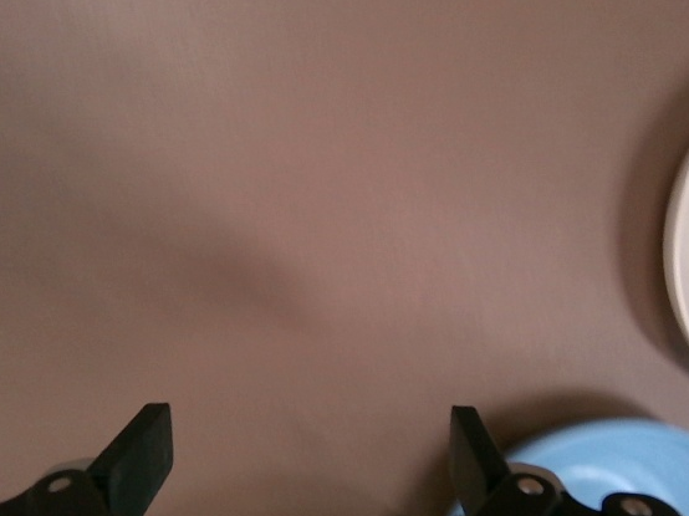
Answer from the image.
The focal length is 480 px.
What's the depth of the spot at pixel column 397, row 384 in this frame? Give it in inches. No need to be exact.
10 inches.
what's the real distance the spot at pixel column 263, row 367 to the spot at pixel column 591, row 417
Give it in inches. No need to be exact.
7 inches.
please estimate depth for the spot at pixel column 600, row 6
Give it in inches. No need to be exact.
9 inches.
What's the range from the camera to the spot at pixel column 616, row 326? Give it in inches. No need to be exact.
10 inches.
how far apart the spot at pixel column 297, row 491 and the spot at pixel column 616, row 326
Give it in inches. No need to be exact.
8 inches.
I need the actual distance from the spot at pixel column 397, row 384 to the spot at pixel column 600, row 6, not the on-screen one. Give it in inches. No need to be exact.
9 inches.
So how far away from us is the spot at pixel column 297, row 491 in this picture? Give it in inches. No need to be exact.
10 inches.
